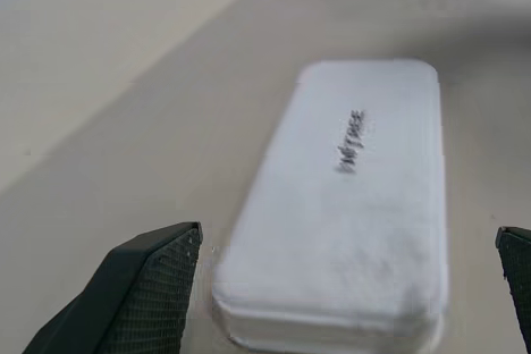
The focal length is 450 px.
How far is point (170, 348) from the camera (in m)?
0.082
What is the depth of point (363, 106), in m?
0.209
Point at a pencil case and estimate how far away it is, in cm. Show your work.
Location: (351, 211)
Edge pixels: (241, 211), (446, 211)
Apparent span = 446 - 241 = 205 px
Physical span ≈ 7.3 cm
Depth = focal length × physical span / apparent span = 450 × 7.3 / 205 = 16.0 cm
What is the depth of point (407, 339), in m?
0.134
